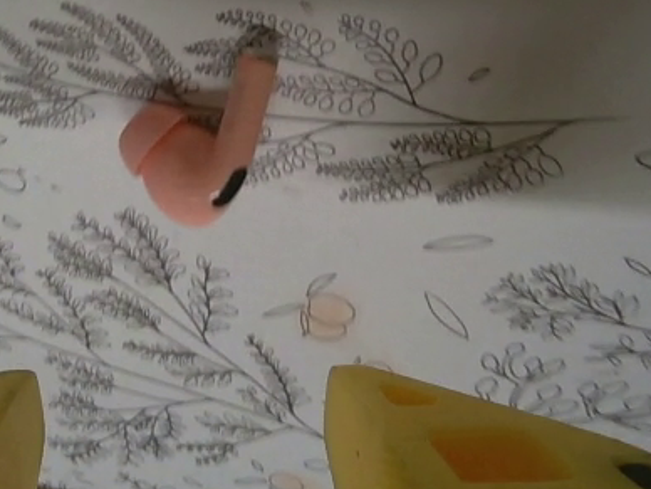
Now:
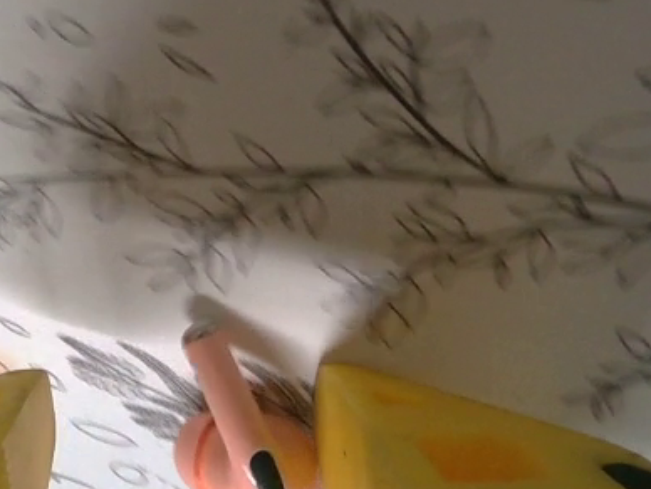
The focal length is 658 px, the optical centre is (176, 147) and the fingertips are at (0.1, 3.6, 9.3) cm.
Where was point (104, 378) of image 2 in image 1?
out of view
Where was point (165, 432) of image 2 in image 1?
[24, 117]
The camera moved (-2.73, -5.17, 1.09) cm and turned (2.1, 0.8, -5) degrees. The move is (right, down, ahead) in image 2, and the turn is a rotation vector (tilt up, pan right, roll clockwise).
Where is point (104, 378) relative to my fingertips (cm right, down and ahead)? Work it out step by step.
Same point in image 1: out of view, so can't triangulate
Estimated depth ≈ 10.7 cm
Right of the camera = (x − centre x) × depth ÷ focal length = (104 − 176) × 10.7 ÷ 658 = -1.2 cm
Down from the camera = (y − centre y) × depth ÷ focal length = (378 − 147) × 10.7 ÷ 658 = 3.8 cm
From the fingertips = (right, down, depth) − fingertips = (-1.2, 3.8, 10.7) − (0.1, 3.6, 9.3) = (-1.3, 0.2, 1.4) cm
Between the fingers? maybe
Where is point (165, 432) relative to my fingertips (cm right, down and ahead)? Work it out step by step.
Same point in image 1: (24, 117)
Lens distortion: small
With the camera's turn undone = (24, 117) rotated by (-2.1, -0.8, 5) degrees = (17, 127)
Shift in y = 127 − 432 = -305 px
Pixels from centre = 127 − 147 = -20 px
Depth = (focal length × move down − pixels from centre × move ahead) ÷ shift = (658 × (-5.17) − (-20) × 1.09) ÷ (-305) = (-3401.86 − (-21.8)) ÷ (-305) = -3380.06 ÷ (-305) = 11.1 cm
Right of the camera = (x − centre x) × depth ÷ focal length = (165 − 176) × 11.1 ÷ 658 = -0.2 cm
Down from the camera = (y − centre y) × depth ÷ focal length = (432 − 147) × 11.1 ÷ 658 = 4.8 cm
From the fingertips = (right, down, depth) − fingertips = (-0.2, 4.8, 11.1) − (0.1, 3.6, 9.3) = (-0.3, 1.2, 1.8) cm
Between the fingers? no
